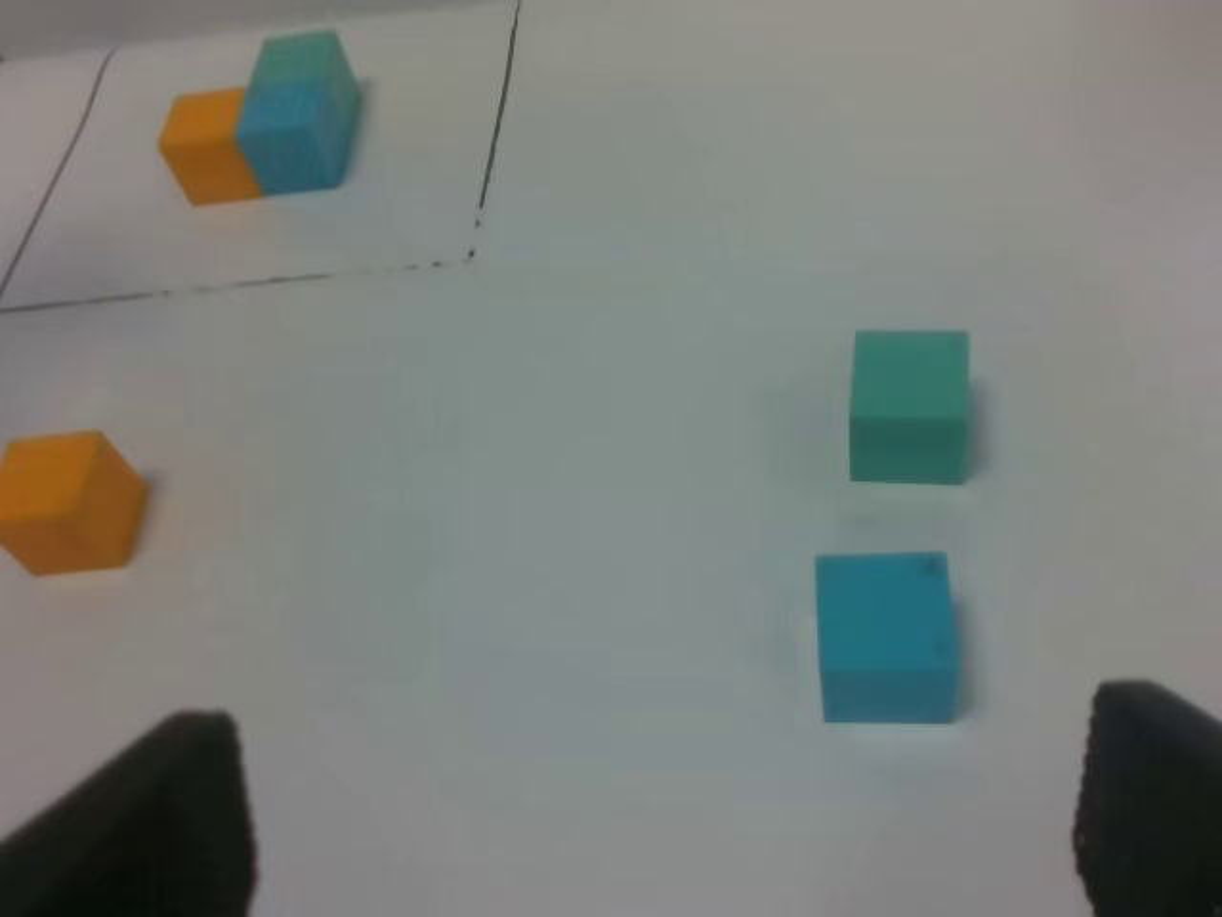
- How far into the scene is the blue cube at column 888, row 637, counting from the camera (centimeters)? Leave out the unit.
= 35.0
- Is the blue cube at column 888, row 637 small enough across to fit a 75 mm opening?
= yes
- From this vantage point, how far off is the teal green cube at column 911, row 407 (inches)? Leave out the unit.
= 15.5
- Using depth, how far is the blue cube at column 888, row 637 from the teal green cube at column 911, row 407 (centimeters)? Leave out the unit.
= 8.5
